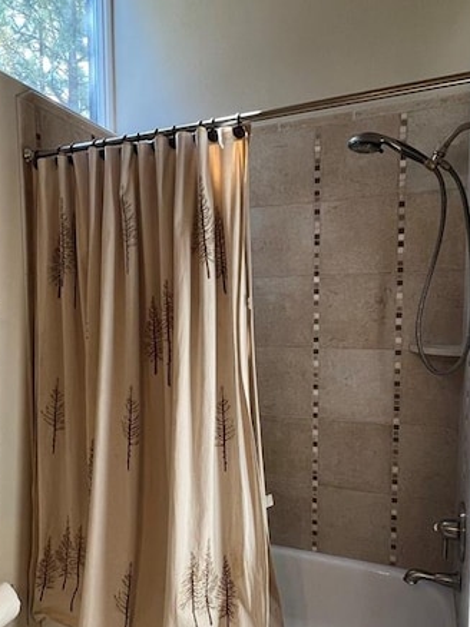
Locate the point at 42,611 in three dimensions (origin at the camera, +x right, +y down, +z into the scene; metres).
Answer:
(-0.68, 1.06, 1.71)

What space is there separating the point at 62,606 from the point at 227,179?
1.52m

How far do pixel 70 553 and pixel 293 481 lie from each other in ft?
3.10

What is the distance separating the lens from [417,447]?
1977mm

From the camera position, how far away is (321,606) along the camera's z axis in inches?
80.5

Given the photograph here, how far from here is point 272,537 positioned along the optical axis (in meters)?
2.21

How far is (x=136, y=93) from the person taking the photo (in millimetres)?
2487

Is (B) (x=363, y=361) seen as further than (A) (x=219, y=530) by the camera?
Yes

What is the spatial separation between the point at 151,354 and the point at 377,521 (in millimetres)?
1173

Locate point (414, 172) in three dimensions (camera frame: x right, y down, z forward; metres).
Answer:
(0.65, -0.50, 1.99)

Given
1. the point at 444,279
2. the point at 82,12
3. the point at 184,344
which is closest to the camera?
the point at 184,344

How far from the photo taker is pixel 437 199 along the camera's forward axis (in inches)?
77.3

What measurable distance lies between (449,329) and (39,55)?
191cm

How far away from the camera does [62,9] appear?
89.9 inches

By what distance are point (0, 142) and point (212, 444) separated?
3.83ft

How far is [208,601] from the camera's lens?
4.97ft

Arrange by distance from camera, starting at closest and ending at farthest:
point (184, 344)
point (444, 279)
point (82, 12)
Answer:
1. point (184, 344)
2. point (444, 279)
3. point (82, 12)

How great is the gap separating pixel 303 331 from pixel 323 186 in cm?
57

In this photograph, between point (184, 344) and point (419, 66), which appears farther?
point (419, 66)

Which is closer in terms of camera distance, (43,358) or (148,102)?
(43,358)

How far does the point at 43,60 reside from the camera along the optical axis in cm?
213

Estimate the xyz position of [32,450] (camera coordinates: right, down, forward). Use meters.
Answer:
(-0.72, 0.49, 1.76)

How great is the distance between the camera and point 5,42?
6.33ft
